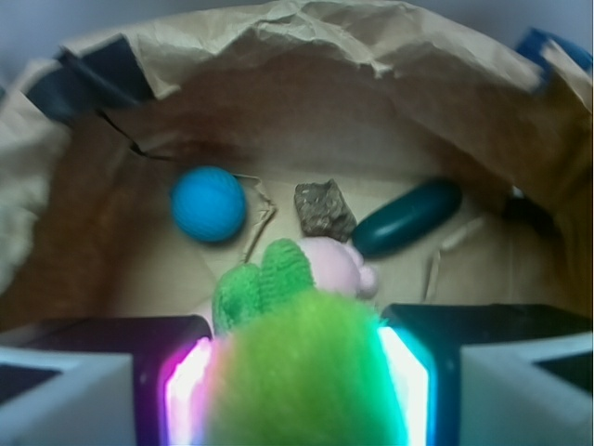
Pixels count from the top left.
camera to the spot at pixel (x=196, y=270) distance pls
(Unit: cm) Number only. 18.9
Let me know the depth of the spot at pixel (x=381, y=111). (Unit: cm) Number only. 15.4
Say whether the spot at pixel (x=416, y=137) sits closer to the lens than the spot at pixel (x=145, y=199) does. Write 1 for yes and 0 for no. 1
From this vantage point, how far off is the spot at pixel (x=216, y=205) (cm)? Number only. 16.4
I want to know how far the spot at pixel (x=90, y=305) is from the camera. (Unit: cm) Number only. 18.3
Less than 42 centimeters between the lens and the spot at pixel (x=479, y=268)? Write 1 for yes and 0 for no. 1
